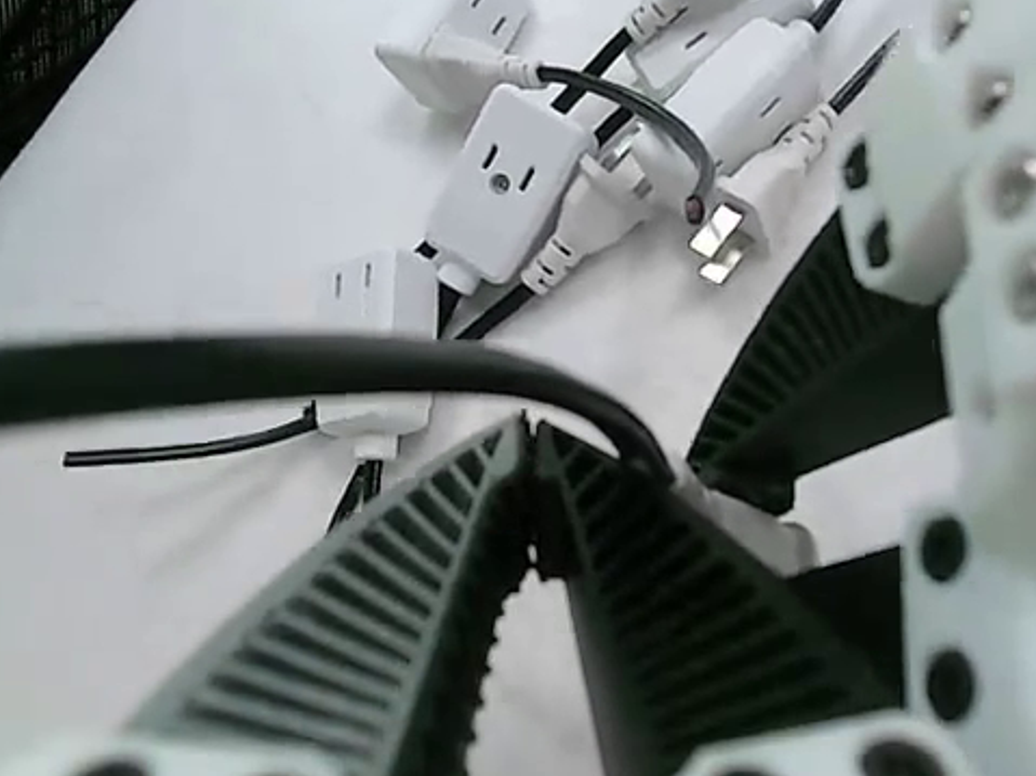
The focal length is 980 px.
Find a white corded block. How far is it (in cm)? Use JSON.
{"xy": [524, 150], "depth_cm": 24.2}
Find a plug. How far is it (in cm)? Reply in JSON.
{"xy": [437, 59], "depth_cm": 25.5}
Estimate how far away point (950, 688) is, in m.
0.073
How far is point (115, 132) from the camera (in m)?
0.321
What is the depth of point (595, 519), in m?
0.112
